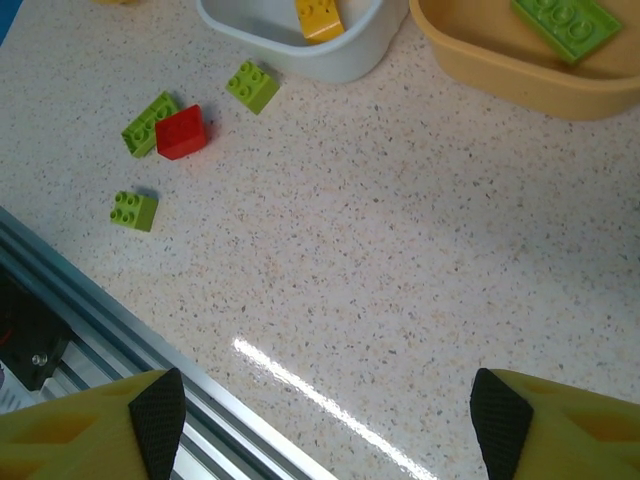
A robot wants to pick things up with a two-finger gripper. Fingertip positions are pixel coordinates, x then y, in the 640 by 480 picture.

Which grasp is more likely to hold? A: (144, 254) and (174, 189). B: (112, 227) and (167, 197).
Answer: B

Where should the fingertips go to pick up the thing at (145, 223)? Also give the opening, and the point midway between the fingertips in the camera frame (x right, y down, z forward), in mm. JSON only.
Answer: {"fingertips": [[125, 244], [151, 180]], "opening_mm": 66, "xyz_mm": [-173, -30, 369]}

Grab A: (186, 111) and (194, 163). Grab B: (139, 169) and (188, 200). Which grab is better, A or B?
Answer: A

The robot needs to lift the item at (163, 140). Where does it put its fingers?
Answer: [[152, 151], [227, 105]]

